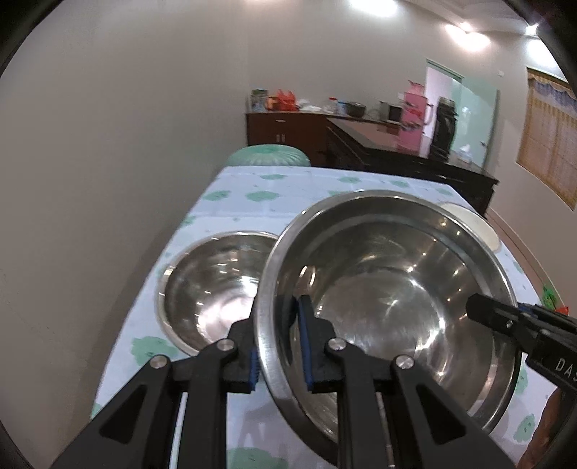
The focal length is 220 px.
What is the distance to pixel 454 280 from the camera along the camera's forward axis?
0.453 ft

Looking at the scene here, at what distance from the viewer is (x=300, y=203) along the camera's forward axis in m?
0.46

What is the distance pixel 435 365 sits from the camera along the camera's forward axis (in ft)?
0.39

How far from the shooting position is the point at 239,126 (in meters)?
1.98

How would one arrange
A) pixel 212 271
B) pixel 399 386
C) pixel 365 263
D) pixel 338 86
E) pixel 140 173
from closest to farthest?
pixel 399 386, pixel 365 263, pixel 212 271, pixel 140 173, pixel 338 86

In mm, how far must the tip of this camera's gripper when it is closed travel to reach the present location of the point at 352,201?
81

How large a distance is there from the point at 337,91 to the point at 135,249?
9.615ft

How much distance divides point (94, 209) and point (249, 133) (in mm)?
2384

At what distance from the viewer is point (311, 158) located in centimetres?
260.4

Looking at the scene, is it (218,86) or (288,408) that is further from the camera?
(218,86)

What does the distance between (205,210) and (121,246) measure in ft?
1.05

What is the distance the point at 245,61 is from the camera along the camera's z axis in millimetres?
1921

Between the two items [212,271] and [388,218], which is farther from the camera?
[212,271]

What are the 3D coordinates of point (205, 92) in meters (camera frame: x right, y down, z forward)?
(-0.451, -0.915, 1.014)

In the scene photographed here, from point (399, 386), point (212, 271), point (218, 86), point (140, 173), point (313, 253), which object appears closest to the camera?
point (399, 386)

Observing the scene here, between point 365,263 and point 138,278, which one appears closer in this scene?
point 365,263

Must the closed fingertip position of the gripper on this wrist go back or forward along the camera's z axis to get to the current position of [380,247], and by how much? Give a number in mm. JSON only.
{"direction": "forward", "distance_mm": 28}

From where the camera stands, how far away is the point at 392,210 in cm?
15.1

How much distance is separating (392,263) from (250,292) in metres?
0.18

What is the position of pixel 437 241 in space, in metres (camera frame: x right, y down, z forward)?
(0.126, -0.004, 0.147)

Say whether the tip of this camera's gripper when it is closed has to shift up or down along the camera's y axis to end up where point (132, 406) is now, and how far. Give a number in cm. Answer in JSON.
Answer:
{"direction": "down", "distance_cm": 1.6}

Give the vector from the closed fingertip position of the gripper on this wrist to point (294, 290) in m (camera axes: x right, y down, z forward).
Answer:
(0.007, -0.010, -0.006)

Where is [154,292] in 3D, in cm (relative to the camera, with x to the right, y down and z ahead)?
(-18.4, 6.6, 27.6)

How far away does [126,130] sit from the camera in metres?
0.47

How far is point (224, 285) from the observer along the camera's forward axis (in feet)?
0.91

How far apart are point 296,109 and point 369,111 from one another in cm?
102.7

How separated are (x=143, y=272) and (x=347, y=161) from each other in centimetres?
110.8
